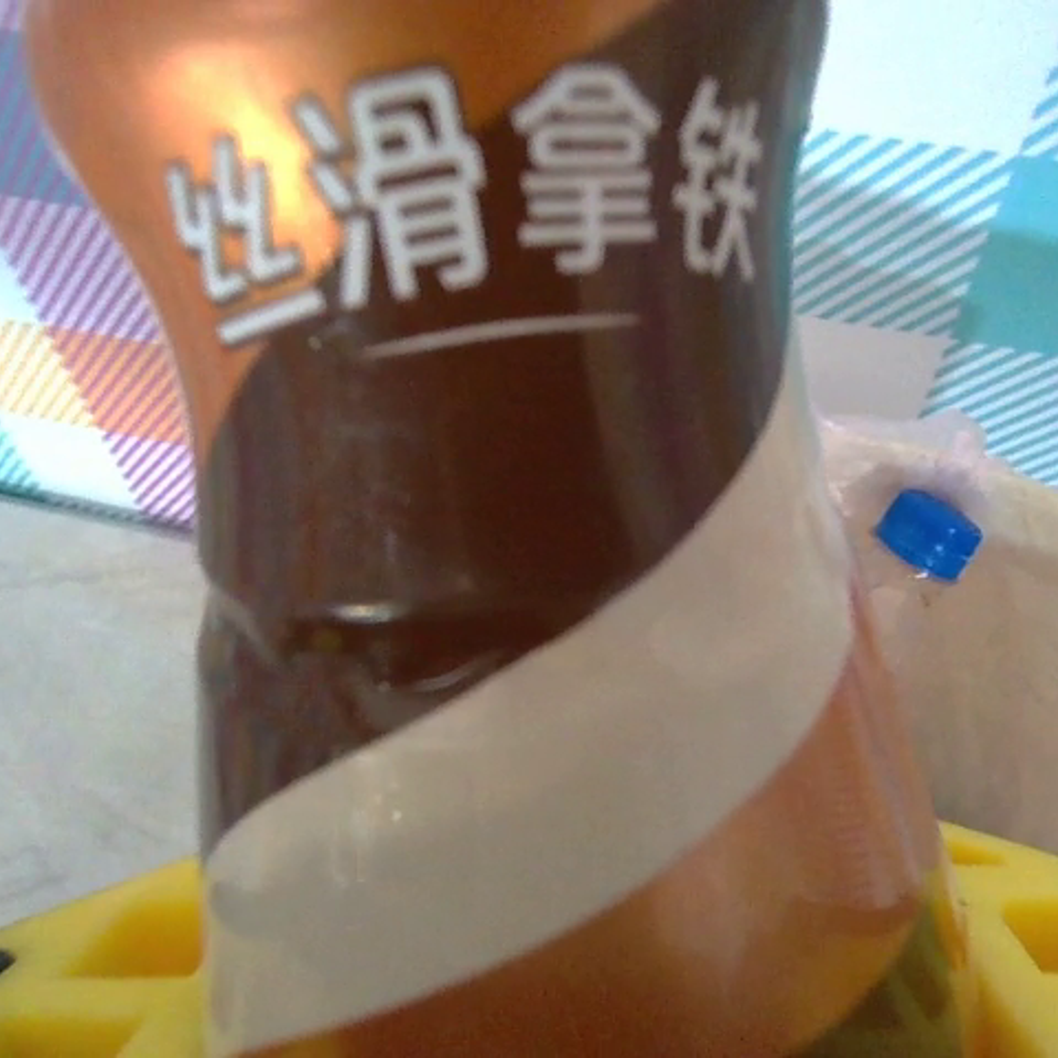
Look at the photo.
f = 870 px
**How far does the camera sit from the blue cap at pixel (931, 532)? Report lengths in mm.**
273 mm

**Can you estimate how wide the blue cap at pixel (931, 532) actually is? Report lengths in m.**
0.030 m

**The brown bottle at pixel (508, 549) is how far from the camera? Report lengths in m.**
0.054 m

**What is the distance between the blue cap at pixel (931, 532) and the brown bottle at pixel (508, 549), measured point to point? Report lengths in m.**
0.245 m

